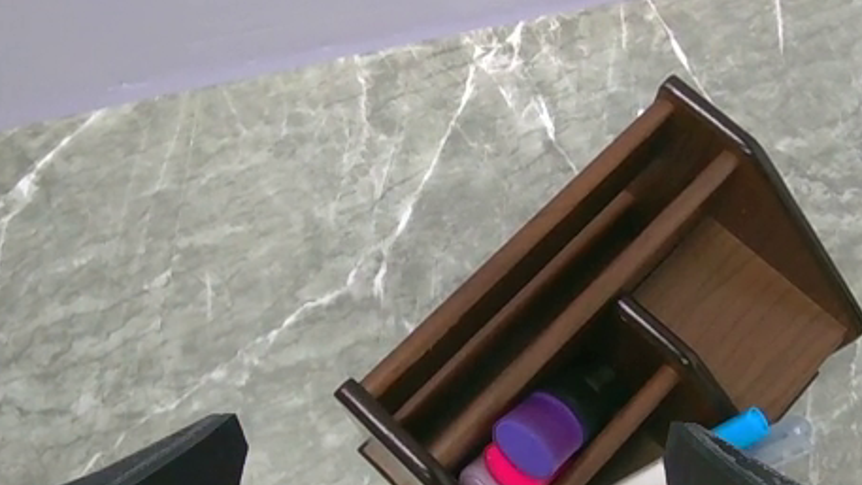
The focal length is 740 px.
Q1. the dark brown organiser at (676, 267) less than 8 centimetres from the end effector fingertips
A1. No.

